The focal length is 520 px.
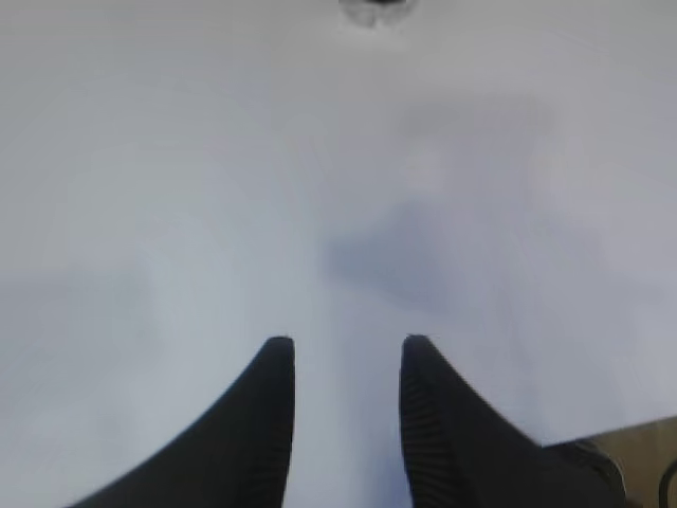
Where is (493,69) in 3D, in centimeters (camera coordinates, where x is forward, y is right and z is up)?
(36.2, 10.7, 11.6)

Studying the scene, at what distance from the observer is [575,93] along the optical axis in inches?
14.36

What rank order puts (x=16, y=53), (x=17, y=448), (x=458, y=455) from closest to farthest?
(x=458, y=455), (x=17, y=448), (x=16, y=53)

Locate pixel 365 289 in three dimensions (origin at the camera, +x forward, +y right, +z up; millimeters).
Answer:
(324, 17, -33)

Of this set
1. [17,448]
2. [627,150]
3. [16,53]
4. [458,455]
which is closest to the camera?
[458,455]

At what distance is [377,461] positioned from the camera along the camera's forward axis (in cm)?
30.5

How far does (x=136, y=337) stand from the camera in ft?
1.002

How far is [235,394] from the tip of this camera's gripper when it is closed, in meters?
0.036

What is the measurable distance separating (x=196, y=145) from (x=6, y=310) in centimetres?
14.4

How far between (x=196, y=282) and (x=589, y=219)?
0.256m

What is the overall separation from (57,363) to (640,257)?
1.195 ft

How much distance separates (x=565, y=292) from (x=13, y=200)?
1.126 feet

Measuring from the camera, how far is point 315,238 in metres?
0.327

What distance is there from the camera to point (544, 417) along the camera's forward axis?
0.317 metres

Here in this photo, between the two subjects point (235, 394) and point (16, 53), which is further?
point (16, 53)

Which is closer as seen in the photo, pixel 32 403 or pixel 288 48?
pixel 32 403

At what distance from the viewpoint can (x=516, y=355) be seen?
0.323 m

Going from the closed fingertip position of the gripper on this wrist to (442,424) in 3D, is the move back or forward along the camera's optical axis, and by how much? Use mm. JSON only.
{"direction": "back", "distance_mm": 40}

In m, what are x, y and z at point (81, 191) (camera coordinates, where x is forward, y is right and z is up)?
(0.317, -0.155, 0.028)

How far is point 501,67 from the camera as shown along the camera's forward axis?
36.3cm

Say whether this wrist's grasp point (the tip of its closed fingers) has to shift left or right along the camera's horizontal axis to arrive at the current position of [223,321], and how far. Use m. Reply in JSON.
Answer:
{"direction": "left", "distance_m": 0.071}

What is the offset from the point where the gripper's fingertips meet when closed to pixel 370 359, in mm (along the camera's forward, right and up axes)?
(196, 17, -43)

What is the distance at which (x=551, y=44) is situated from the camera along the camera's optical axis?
371 mm

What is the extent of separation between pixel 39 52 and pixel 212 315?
0.654 ft

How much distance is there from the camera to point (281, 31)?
0.350m

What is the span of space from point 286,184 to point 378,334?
11.0 cm
